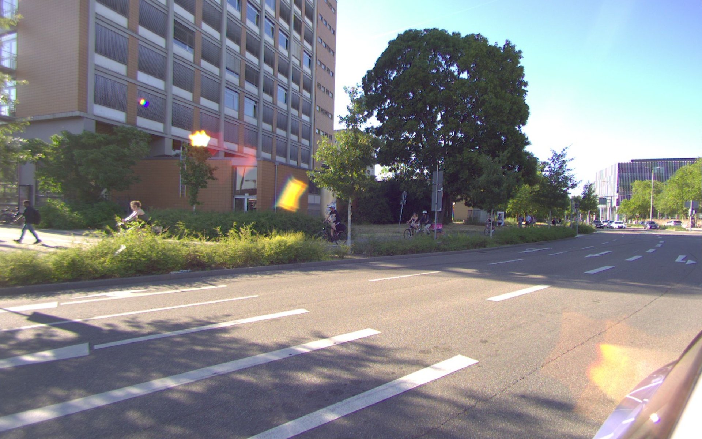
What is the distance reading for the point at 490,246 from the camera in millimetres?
19274

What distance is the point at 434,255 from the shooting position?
1525 cm

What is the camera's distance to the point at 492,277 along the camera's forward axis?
9435 millimetres

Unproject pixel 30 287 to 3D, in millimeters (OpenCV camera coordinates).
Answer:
(-6389, 1405, 7353)

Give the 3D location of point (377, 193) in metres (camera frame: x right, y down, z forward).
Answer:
(3.58, -2.37, 41.20)

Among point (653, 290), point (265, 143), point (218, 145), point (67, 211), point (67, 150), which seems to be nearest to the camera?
point (653, 290)

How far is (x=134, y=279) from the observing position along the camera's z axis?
8.46 meters

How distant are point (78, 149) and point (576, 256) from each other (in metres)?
28.0

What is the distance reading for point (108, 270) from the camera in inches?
331

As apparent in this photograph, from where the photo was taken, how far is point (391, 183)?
42.7 meters

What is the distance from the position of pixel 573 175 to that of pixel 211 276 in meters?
28.8

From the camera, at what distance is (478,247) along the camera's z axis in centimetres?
1884

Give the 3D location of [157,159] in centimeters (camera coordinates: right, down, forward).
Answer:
(-1474, -417, 2829)

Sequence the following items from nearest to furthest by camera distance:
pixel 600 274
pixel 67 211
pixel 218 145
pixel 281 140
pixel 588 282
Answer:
pixel 588 282
pixel 600 274
pixel 67 211
pixel 218 145
pixel 281 140

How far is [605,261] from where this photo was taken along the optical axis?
13624 millimetres

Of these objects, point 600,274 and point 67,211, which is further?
point 67,211

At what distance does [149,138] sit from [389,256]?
21500 mm

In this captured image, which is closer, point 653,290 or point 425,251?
point 653,290

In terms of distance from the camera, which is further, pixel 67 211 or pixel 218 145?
pixel 218 145

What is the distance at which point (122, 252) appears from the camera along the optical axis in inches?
349

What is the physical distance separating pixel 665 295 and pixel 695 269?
19.8 feet

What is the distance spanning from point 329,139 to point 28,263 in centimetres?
931

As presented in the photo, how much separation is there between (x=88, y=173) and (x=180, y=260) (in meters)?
17.9
